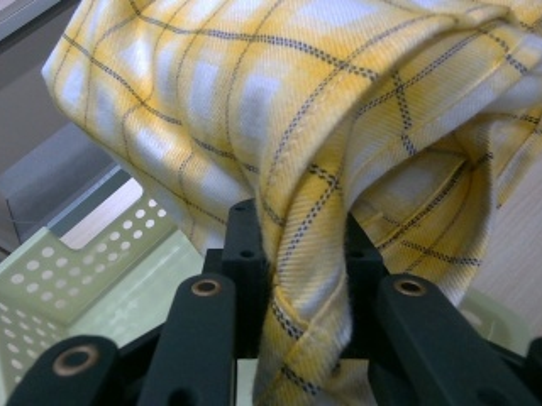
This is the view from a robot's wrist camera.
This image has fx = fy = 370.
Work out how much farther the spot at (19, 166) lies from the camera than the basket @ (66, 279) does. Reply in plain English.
That's about 178.0 cm.
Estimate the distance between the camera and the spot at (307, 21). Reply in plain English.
Its depth is about 7.6 cm.
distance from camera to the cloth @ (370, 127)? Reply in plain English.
Its depth is about 7.4 cm.
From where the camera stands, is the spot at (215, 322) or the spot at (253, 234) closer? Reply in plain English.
Should be the spot at (215, 322).
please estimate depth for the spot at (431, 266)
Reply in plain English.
10.6 cm from the camera.
